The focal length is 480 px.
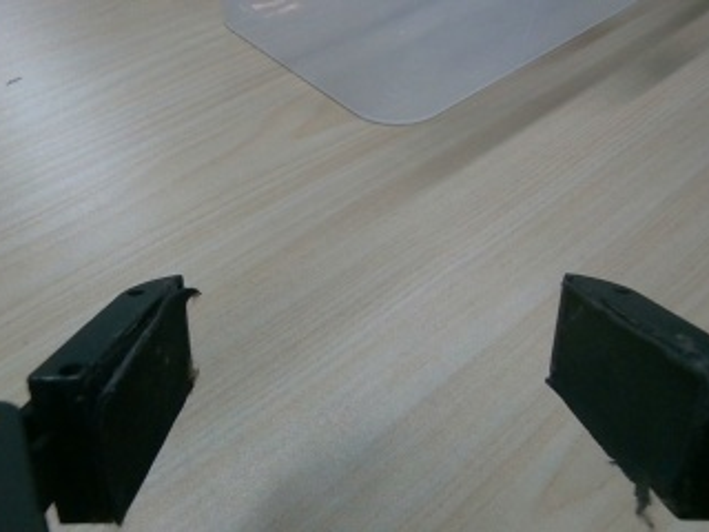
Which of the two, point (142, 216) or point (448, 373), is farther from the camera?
point (142, 216)

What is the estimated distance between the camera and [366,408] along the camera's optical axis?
0.147 m

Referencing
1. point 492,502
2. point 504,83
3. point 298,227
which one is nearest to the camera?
point 492,502

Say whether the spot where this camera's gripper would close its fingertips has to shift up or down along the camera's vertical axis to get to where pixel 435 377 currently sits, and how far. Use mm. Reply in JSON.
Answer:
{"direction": "down", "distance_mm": 29}

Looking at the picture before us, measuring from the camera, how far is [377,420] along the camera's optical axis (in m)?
0.145

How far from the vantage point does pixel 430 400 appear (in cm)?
14.8

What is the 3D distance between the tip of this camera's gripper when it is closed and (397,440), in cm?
5.4

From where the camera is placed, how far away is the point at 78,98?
0.253 meters

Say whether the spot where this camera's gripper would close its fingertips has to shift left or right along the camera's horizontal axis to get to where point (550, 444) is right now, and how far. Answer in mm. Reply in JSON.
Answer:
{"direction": "right", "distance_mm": 51}

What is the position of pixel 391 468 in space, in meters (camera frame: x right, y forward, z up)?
(0.010, 0.137, -0.058)

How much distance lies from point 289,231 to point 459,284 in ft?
0.230

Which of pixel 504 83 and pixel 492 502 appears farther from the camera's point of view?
pixel 504 83

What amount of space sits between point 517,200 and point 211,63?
19.2 centimetres

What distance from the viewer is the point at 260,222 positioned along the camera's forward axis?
19.6 centimetres

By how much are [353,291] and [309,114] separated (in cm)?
11.5

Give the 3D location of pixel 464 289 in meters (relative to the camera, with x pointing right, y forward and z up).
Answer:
(0.039, 0.174, -0.008)

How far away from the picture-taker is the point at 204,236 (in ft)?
0.631

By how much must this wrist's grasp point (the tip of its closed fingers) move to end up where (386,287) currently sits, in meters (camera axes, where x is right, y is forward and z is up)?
(0.006, 0.062, -0.001)

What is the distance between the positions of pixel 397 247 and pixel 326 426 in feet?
0.244

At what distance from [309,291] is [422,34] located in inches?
8.19

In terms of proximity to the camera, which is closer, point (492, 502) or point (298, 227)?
point (492, 502)

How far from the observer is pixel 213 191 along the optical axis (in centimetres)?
20.8

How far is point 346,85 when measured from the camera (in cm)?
26.2

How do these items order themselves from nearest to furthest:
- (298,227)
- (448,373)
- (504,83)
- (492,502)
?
(492,502) → (448,373) → (298,227) → (504,83)

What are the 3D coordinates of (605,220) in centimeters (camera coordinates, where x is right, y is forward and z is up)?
(10.1, 19.7, 1.8)

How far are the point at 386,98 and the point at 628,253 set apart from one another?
0.138 m

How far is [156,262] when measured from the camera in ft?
0.605
